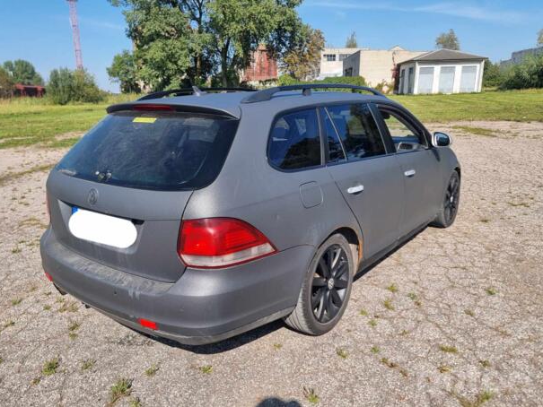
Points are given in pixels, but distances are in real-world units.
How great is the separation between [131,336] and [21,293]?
138cm

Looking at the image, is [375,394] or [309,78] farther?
[309,78]

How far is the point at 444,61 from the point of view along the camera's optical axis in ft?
157

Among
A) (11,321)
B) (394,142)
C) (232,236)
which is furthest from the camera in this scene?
(394,142)

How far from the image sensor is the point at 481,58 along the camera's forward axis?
1857 inches

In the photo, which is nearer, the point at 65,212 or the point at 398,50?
the point at 65,212

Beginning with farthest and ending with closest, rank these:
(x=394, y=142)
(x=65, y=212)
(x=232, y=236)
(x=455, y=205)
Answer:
(x=455, y=205), (x=394, y=142), (x=65, y=212), (x=232, y=236)

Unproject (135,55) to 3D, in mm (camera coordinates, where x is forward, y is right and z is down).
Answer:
(40719, -12983, -14125)

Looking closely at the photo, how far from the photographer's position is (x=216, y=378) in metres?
2.59

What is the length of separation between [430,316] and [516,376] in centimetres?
76

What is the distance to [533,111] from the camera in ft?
72.9

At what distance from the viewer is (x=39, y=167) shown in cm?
1014

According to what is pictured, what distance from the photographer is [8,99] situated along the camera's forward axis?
47350 millimetres

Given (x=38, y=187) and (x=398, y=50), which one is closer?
(x=38, y=187)

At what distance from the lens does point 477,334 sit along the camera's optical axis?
3.00 meters

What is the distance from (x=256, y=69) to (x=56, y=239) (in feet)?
189

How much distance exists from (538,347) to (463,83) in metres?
51.7

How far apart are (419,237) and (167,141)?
3.47 m

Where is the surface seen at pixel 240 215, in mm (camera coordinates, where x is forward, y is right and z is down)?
(2250, -165, 63)

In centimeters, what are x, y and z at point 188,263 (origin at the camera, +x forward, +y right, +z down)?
(223, -43, 31)

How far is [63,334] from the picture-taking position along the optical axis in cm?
305

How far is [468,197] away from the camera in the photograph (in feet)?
21.9

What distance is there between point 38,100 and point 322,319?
48755 millimetres
